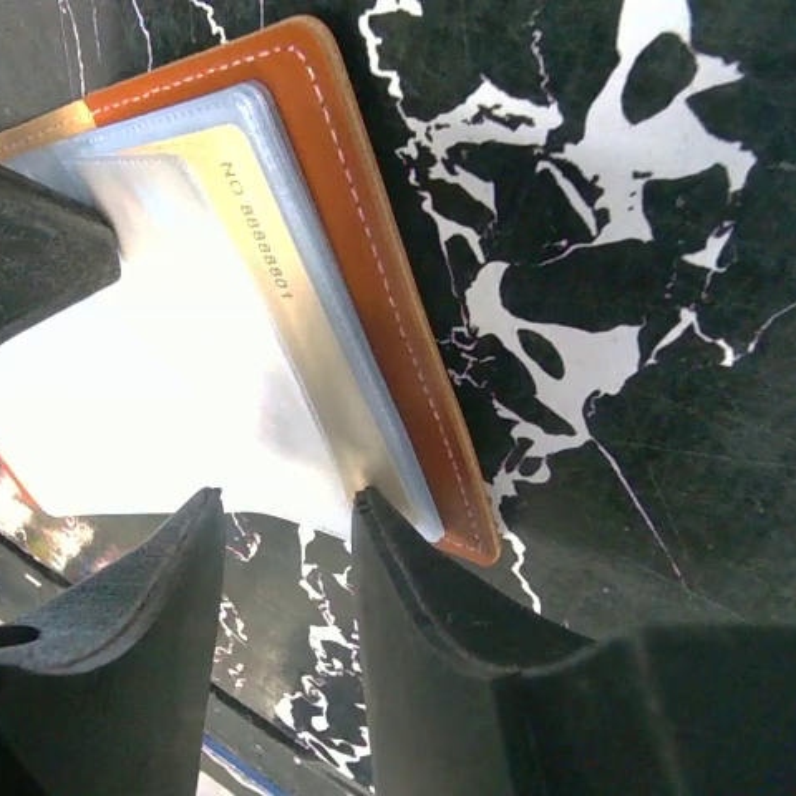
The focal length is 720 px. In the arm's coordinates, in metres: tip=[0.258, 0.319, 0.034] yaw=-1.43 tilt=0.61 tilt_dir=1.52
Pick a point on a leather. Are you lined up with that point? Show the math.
Leather: pixel (286, 57)
Where the gripper would land if lowered vertically: (311, 467)
Offset right in the image ≈ -0.004 m
Offset up in the image ≈ 0.083 m
Image right, in the arm's axes = (cos(yaw), sin(yaw)) = (cos(-1.43), sin(-1.43)) = (0.140, -0.990)
Image up, in the arm's axes = (-sin(yaw), cos(yaw)) = (0.990, 0.140)
Move = offset right · image right + offset up · image up = -0.004 · (0.140, -0.990) + 0.083 · (0.990, 0.140) = (0.082, 0.016) m
Target = tip + move = (0.258, 0.319) + (0.082, 0.016) = (0.340, 0.335) m
Length of the move = √(0.082² + 0.016²) = 0.084 m
Lined up (within 0.02 m)? 0.084 ≥ 0.02, so no
